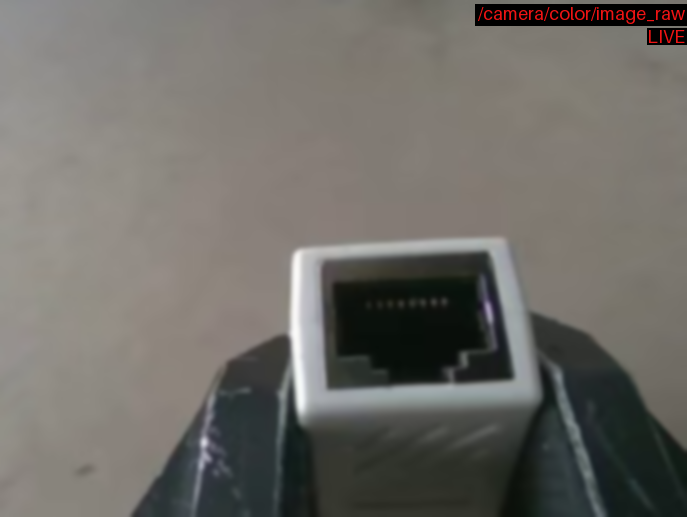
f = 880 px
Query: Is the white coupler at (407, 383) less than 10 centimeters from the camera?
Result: Yes.
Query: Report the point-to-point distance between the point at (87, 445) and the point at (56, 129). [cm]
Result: 6.0
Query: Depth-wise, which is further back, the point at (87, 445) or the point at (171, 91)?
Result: point at (171, 91)
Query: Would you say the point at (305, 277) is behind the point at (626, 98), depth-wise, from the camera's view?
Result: No.
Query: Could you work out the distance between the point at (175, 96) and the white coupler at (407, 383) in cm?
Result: 9.2
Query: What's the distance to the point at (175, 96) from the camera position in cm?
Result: 15.0
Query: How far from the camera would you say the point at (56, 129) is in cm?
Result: 14.7
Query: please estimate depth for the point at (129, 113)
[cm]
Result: 14.8
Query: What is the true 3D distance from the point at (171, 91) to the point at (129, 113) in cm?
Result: 0.8
